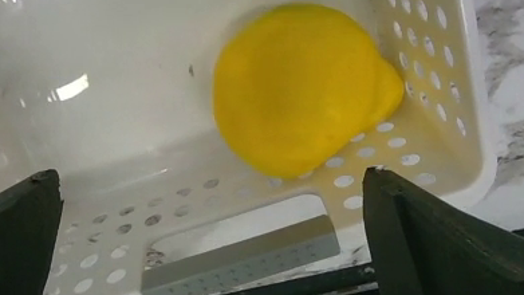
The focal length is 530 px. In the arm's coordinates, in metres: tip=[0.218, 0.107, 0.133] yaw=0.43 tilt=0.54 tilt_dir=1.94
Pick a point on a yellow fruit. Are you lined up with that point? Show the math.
Yellow fruit: at (303, 81)
Spot straight below the gripper: (214, 106)
Offset right in the picture: about 0.032 m
Offset up in the picture: about 0.015 m
Picture right, in the arm's axes = (cos(yaw), sin(yaw)) = (cos(0.43), sin(0.43)) = (0.909, 0.417)
Picture up, in the arm's axes = (-sin(yaw), cos(yaw)) = (-0.417, 0.909)
Move = offset right * picture right + offset up * picture up = 0.032 * (0.909, 0.417) + 0.015 * (-0.417, 0.909) = (0.023, 0.027) m
New position = tip + move = (0.218, 0.107) + (0.023, 0.027) = (0.241, 0.134) m
Distance to move = sqrt(0.023^2 + 0.027^2) = 0.035 m
Lined up (within 0.02 m)? 0.035 >= 0.02, so no
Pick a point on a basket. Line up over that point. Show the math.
Basket: at (11, 18)
Spot straight below the gripper: (214, 106)
Offset right in the picture: about -0.094 m
Offset up in the picture: about 0.032 m
Picture right, in the arm's axes = (cos(yaw), sin(yaw)) = (cos(0.43), sin(0.43)) = (0.909, 0.417)
Picture up, in the arm's axes = (-sin(yaw), cos(yaw)) = (-0.417, 0.909)
Move = offset right * picture right + offset up * picture up = -0.094 * (0.909, 0.417) + 0.032 * (-0.417, 0.909) = (-0.099, -0.010) m
New position = tip + move = (0.218, 0.107) + (-0.099, -0.010) = (0.119, 0.097) m
Distance to move = sqrt((-0.099)^2 + (-0.010)^2) = 0.100 m
Lined up already (within 0.02 m)? 0.100 >= 0.02, so no
